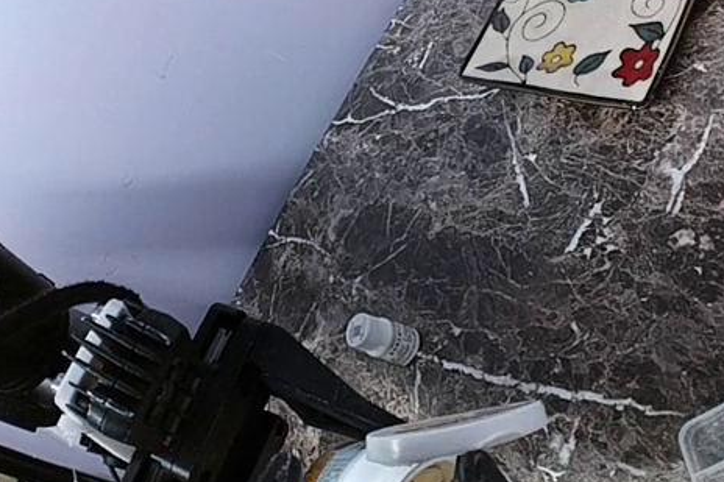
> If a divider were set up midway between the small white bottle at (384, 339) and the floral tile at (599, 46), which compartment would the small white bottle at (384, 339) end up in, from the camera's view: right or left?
left
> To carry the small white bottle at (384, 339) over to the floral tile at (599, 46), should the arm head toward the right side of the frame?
yes
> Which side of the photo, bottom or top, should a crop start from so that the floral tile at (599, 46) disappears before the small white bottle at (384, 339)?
top
